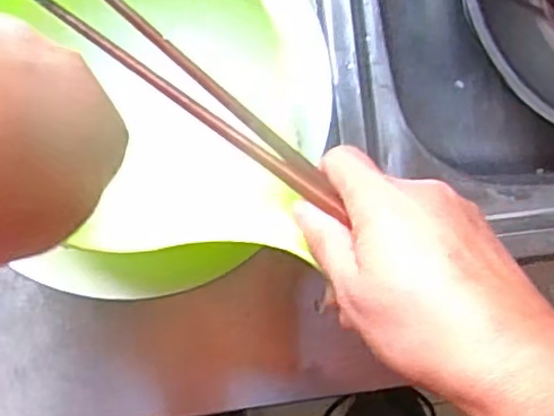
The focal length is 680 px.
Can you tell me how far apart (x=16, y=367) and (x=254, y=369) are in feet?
0.442

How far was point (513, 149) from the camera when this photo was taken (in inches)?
23.08

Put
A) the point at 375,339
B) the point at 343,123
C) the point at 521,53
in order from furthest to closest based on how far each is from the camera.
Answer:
the point at 521,53
the point at 343,123
the point at 375,339

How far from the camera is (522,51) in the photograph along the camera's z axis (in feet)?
1.875

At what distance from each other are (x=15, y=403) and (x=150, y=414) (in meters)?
0.075

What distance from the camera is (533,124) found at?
1.901ft

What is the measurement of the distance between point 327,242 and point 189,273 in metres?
0.100

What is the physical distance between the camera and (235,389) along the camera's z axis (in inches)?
16.39

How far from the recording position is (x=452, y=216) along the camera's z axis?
0.839ft

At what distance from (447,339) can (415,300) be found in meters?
0.017

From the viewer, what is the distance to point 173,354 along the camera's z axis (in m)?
0.420

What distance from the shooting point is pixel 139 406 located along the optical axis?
1.357ft

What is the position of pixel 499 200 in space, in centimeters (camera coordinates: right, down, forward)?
(14.4, -0.5, 42.8)

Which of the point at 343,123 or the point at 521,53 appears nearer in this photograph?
the point at 343,123

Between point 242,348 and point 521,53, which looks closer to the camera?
point 242,348

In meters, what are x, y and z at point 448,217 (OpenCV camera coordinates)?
(0.066, 0.004, 0.254)

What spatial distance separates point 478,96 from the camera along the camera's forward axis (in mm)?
597

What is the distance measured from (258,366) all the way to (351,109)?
0.165 m

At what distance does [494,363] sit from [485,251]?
0.152ft

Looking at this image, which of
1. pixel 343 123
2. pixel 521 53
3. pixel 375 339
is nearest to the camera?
pixel 375 339

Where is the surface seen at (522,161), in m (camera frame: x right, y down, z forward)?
(0.218, -0.042, 0.583)

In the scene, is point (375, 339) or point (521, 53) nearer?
point (375, 339)

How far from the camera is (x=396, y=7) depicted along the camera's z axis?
605mm
